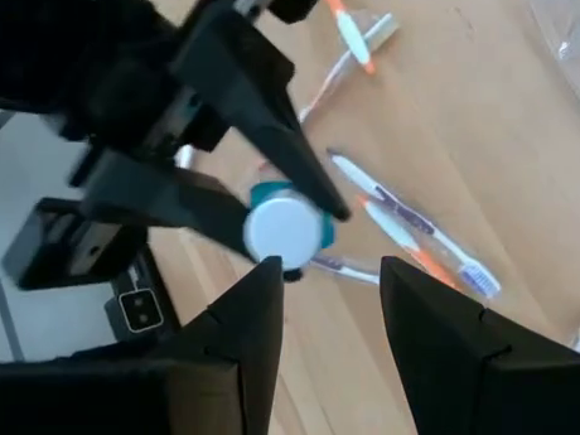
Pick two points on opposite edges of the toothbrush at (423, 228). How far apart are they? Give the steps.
Real size ≈ 17.6 cm
Opposite edges: (337, 151), (495, 293)
Size in pixels = √((495 - 337)² + (293 - 151)²) = 212 px
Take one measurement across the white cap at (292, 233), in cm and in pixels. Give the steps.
Real size ≈ 2.4 cm
Opposite edges: (244, 225), (321, 238)
Size in pixels = √((321 - 244)² + (238 - 225)²) = 78 px
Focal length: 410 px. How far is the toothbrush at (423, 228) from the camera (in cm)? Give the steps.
Distance = focal length · real size / size in pixels = 410 · 17.6 / 212 = 34.0 cm
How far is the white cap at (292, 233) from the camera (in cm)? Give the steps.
Distance = focal length · real size / size in pixels = 410 · 2.4 / 78 = 12.6 cm
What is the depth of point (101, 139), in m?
0.152
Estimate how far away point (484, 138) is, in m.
0.325
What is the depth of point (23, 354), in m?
1.842
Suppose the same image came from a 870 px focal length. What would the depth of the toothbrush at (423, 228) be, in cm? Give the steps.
Distance = focal length · real size / size in pixels = 870 · 17.6 / 212 = 72.2 cm
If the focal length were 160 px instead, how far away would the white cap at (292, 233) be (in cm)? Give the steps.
Distance = focal length · real size / size in pixels = 160 · 2.4 / 78 = 4.9 cm
